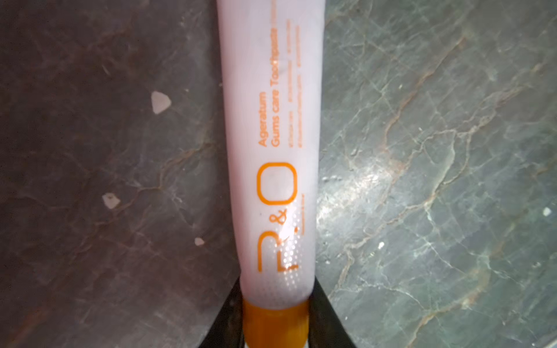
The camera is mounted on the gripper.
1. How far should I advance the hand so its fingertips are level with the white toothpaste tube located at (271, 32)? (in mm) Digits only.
19
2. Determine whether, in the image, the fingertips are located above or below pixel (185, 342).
above
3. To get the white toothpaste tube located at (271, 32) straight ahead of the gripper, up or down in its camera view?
up
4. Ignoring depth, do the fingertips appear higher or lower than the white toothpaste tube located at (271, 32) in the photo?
lower
